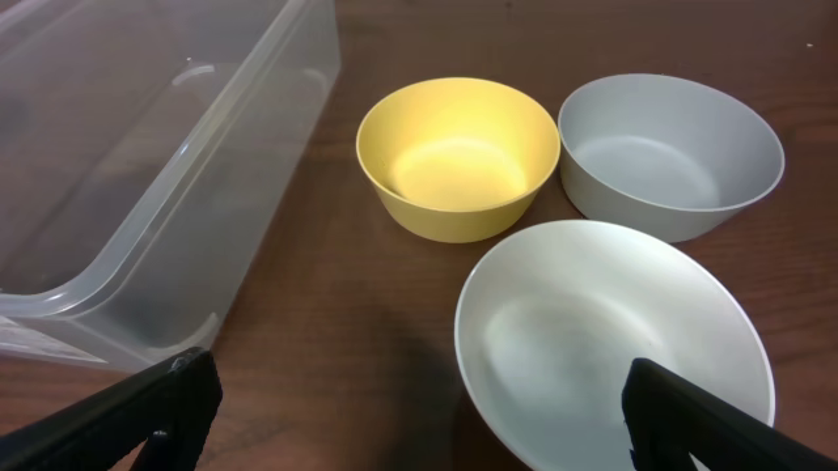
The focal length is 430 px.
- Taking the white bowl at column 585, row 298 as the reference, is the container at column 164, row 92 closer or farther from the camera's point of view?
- farther
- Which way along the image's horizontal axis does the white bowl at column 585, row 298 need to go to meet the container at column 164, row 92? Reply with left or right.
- left
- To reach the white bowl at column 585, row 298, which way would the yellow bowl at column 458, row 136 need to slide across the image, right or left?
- right
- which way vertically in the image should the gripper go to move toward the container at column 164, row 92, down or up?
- up
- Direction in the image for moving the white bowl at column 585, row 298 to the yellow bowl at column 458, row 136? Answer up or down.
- up
